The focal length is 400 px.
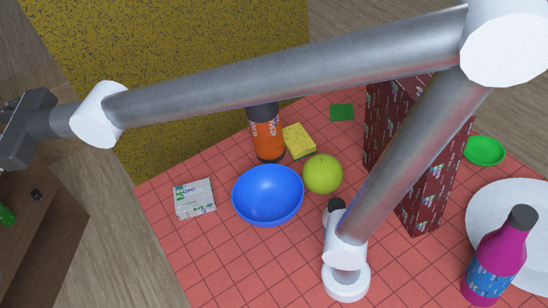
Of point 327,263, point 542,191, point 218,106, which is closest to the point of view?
point 218,106

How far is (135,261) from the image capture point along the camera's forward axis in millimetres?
1619

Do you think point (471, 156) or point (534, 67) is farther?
point (471, 156)

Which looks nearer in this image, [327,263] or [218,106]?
[218,106]

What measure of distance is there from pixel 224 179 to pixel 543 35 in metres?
0.706

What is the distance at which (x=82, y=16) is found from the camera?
93.4cm

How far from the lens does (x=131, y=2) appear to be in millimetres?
975

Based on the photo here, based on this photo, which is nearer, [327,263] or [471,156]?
[327,263]

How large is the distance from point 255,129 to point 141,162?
59.5 cm

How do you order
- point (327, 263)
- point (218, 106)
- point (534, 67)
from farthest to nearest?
point (327, 263), point (218, 106), point (534, 67)

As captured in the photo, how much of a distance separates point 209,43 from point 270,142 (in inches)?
17.89

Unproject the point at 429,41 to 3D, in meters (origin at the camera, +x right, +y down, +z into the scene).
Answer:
(0.121, -0.088, 0.315)

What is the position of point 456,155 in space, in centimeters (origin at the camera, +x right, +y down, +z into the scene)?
(26.9, 0.2, 59.4)

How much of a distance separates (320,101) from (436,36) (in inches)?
28.46

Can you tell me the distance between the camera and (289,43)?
4.341 feet

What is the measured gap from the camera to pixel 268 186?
858mm

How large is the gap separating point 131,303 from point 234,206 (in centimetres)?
96.7

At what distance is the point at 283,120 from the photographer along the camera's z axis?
1005 millimetres

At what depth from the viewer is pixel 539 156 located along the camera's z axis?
1703mm

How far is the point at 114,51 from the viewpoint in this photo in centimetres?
102.3

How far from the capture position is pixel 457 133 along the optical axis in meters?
0.555

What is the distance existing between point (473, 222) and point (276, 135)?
1.358 ft

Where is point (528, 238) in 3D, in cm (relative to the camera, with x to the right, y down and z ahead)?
(45.2, 15.0, 71.7)
